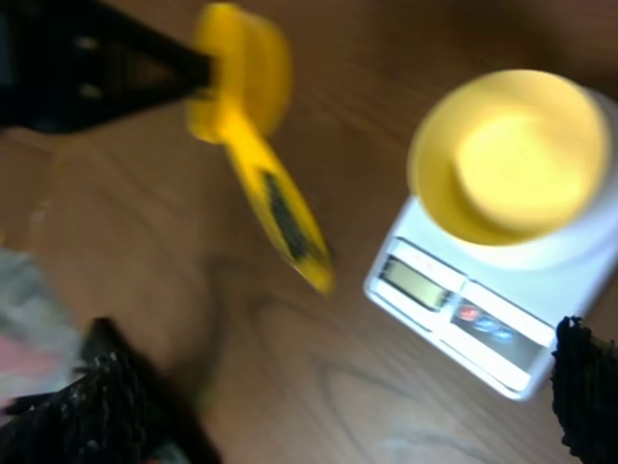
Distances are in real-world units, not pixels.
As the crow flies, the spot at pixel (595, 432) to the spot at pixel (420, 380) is 28.1 centimetres.
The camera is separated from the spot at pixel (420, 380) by 34.4 centimetres.
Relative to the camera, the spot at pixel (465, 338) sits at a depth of 31.3 centimetres.
